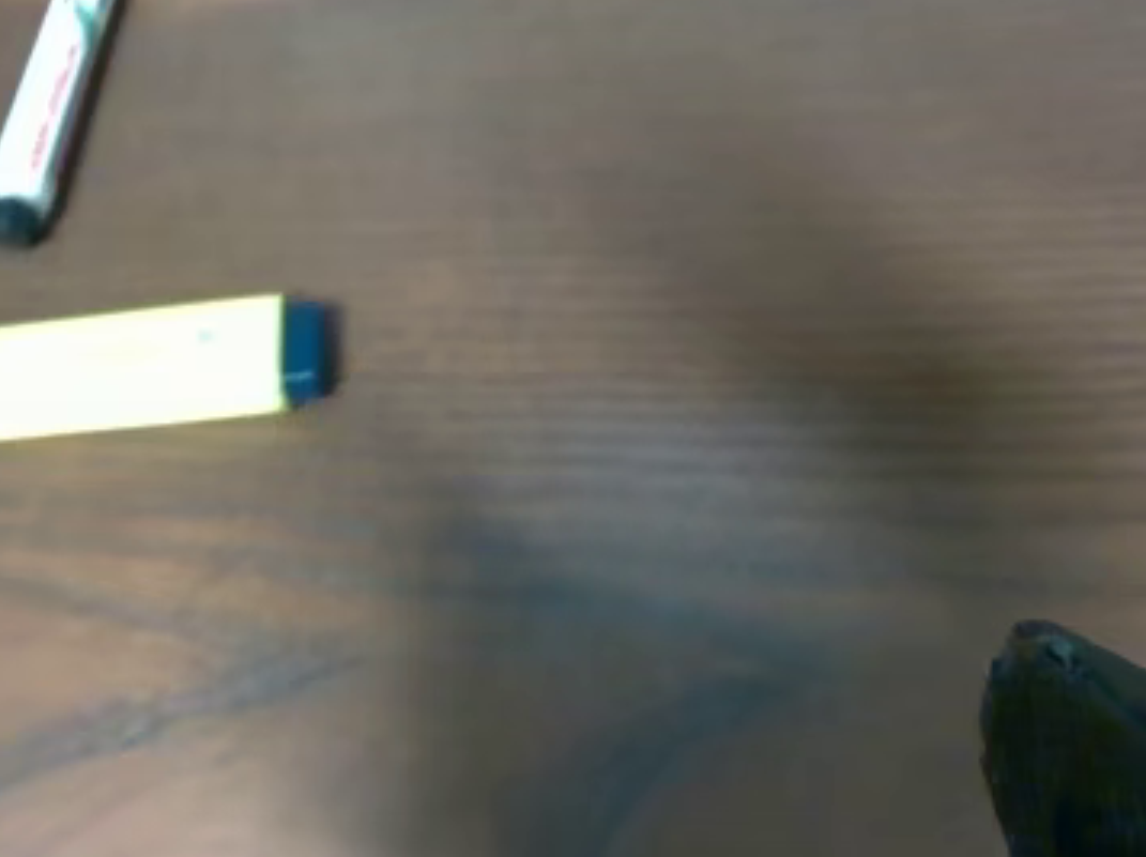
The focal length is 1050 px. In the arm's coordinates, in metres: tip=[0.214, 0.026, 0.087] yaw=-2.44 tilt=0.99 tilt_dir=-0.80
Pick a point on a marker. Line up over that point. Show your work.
Marker: at (33, 152)
Going straight down, the gripper lands at: (530, 834)
Error right in the picture ≈ -0.117 m
Error up in the picture ≈ 0.148 m
Picture right, in the arm's axes = (cos(yaw), sin(yaw)) = (cos(-2.44), sin(-2.44)) = (-0.764, -0.645)
Picture up, in the arm's axes = (-sin(yaw), cos(yaw)) = (0.645, -0.764)
Move = error right × picture right + error up × picture up = -0.117 × (-0.764, -0.645) + 0.148 × (0.645, -0.764) = (0.185, -0.038) m
Target = tip + move = (0.214, 0.026) + (0.185, -0.038) = (0.399, -0.012) m
Length of the move = √(0.185² + (-0.038)²) = 0.189 m
Lined up already (within 0.02 m)? 0.189 ≥ 0.02, so no
